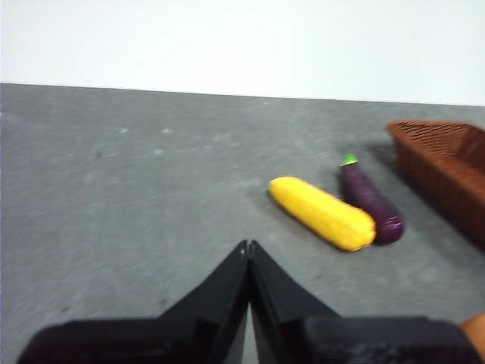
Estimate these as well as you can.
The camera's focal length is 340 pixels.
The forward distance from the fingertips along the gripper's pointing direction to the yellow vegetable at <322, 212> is 0.216 meters.
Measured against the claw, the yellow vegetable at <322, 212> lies right.
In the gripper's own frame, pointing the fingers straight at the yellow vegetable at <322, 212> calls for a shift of 0.079 meters to the right and 0.086 meters down.
